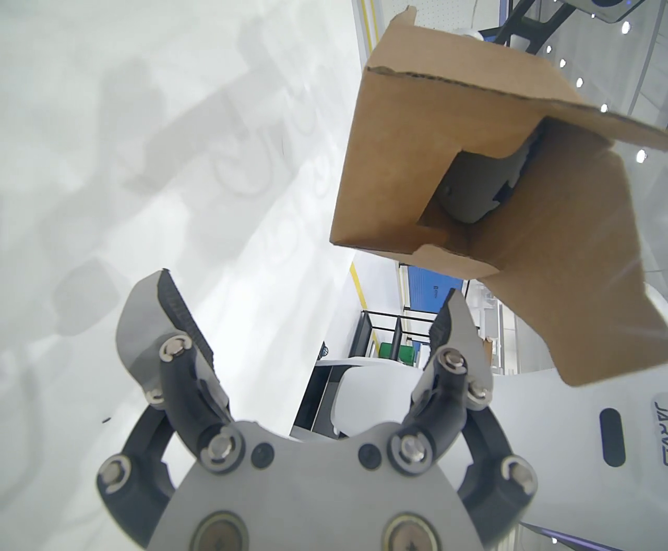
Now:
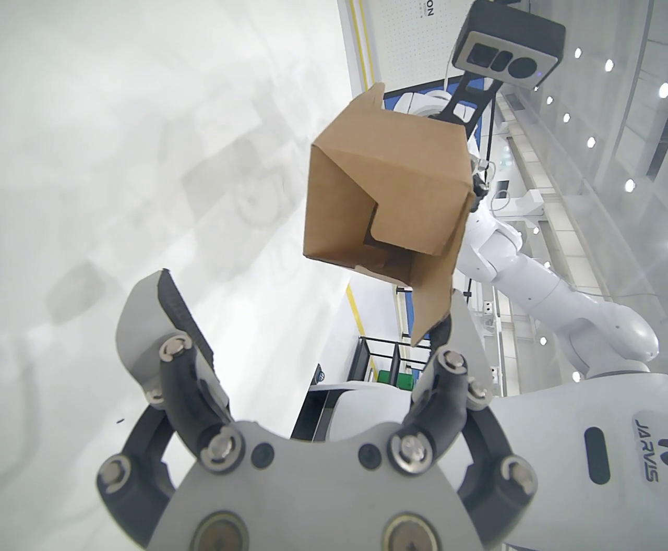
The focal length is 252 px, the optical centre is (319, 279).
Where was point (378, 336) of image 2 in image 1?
[380, 310]
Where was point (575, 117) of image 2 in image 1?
[588, 82]
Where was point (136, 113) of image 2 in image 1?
[92, 56]
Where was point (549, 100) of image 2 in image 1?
[562, 63]
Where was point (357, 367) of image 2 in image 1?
[360, 340]
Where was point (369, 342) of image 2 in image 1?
[372, 316]
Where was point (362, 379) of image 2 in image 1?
[364, 351]
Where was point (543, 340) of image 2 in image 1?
hidden
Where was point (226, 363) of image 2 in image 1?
[222, 351]
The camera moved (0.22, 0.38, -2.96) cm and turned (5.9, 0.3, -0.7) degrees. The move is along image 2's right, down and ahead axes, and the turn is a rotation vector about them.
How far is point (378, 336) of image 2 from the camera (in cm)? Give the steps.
Match in image 1: (380, 310)
Lens distortion: small
With the camera's turn undone = (380, 310) rotated by (-5.9, -0.3, 0.7) degrees = (379, 337)
Disparity in x = 379 − 378 = 1 px, too small to triangulate
Depth ≈ 327.5 cm
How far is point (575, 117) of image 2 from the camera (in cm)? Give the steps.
Match in image 1: (588, 82)
Lens distortion: too large to triangulate
Depth ≈ 414.7 cm
